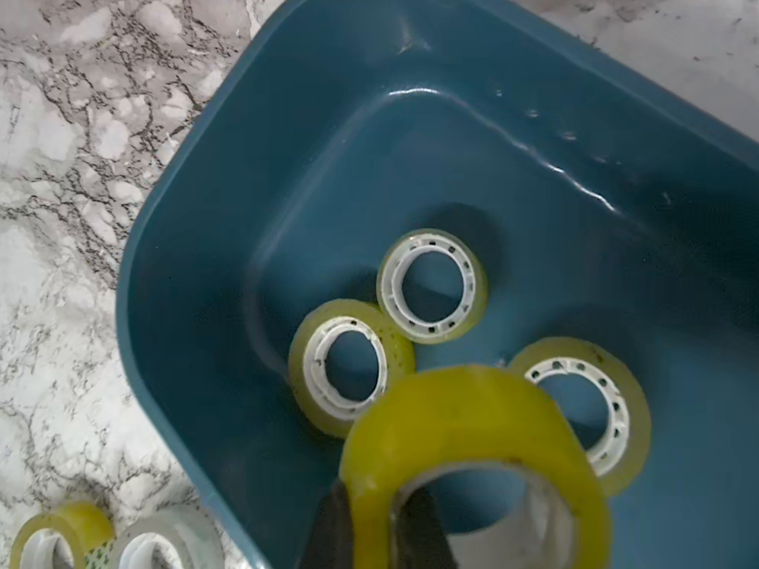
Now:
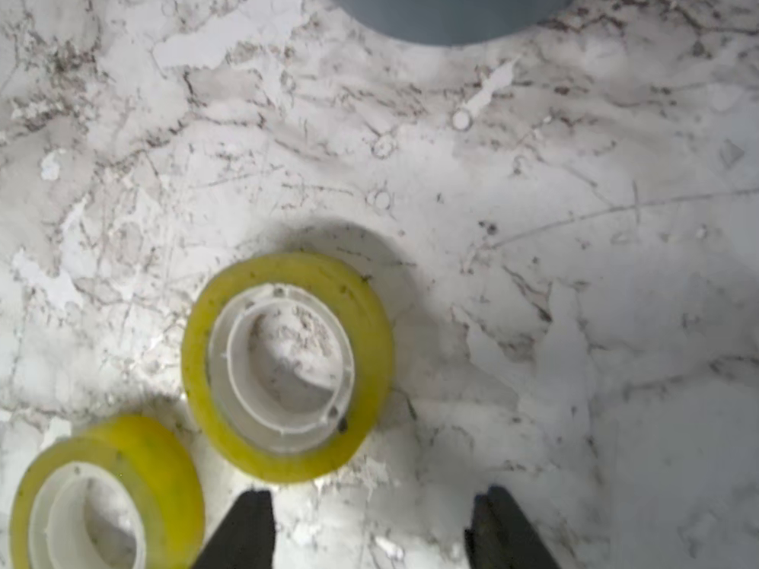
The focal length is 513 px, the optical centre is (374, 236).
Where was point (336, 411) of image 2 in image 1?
out of view
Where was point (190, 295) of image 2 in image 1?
out of view
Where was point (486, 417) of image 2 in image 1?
out of view
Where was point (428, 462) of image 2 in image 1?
out of view
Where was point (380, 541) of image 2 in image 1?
out of view
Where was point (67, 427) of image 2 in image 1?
out of view
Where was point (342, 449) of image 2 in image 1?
out of view
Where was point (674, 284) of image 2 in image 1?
out of view
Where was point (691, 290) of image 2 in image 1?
out of view
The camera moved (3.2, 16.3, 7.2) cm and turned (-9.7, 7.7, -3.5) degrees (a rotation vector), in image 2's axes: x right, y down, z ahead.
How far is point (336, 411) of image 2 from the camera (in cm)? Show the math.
Same point in image 1: out of view, so can't triangulate
Depth ≈ 11.7 cm
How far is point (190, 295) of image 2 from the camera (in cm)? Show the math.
Same point in image 1: out of view, so can't triangulate
Depth ≈ 14.1 cm
